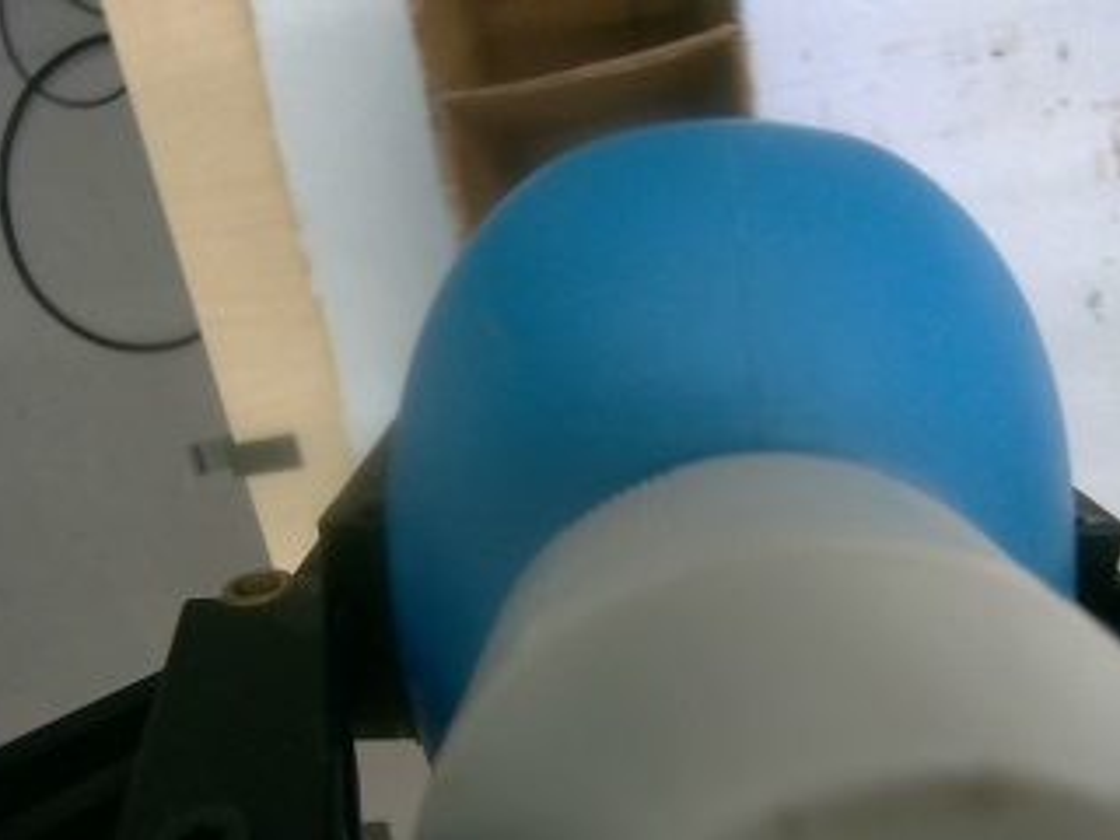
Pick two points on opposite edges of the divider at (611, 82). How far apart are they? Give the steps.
Physical span ≈ 9.9 cm
Edges: (431, 118), (744, 57)
Span in pixels = √((744 − 431)² + (118 − 57)²) = 319 px
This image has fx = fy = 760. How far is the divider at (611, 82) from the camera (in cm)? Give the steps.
Distance = focal length × physical span / span in pixels = 760 × 9.9 / 319 = 23.6 cm
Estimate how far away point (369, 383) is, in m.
0.441
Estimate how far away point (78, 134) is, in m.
1.064
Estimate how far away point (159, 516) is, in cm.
119.5
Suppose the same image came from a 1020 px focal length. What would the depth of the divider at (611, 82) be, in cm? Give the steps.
Distance = focal length × physical span / span in pixels = 1020 × 9.9 / 319 = 31.7 cm
